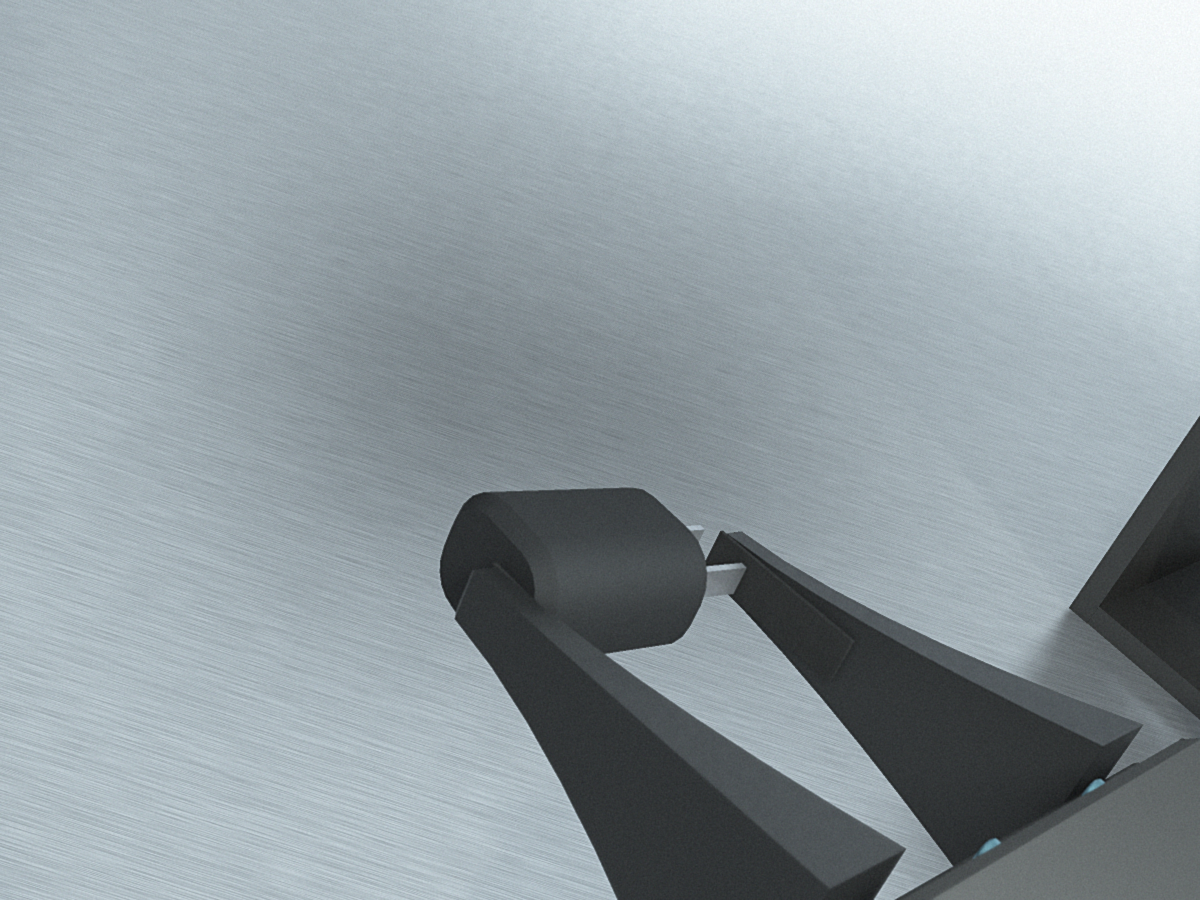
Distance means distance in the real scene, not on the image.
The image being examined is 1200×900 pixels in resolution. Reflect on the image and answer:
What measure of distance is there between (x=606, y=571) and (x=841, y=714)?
58 mm

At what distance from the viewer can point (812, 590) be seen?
242 millimetres

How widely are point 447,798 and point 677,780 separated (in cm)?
49.8

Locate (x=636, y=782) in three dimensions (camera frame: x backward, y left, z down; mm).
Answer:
(-177, -5, 46)

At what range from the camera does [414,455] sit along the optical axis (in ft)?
2.817

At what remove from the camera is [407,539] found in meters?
0.790

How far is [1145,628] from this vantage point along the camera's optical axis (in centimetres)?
91.8

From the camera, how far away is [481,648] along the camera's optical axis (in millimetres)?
205

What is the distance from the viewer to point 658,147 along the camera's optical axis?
1.433m

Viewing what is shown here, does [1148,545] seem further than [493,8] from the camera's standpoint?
No

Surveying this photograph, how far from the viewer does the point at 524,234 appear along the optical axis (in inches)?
45.90

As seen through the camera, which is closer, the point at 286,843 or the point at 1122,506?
the point at 286,843

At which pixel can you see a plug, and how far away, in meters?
[590, 561], 0.211 meters

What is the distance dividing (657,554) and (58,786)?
464 mm

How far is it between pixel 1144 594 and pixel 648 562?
0.837 meters

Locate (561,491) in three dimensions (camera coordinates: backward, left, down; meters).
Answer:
(-0.228, 0.007, 0.007)

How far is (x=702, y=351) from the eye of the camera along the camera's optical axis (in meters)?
1.088

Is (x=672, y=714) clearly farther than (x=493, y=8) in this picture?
No
